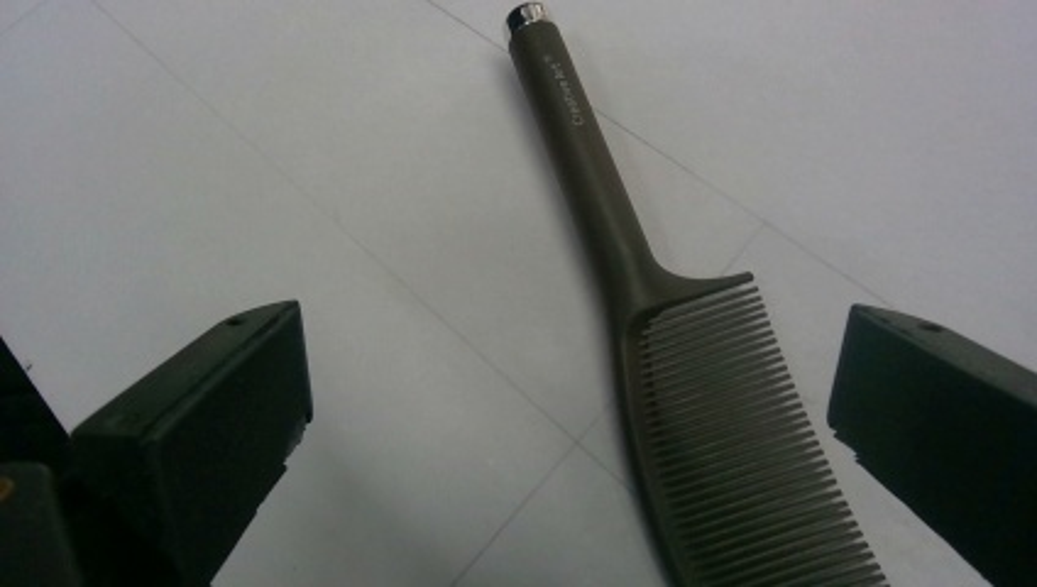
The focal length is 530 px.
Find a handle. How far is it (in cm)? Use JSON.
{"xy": [627, 270], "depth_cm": 15.9}
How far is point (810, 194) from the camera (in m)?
0.172
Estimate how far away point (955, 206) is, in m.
0.166
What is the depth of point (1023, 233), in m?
0.161
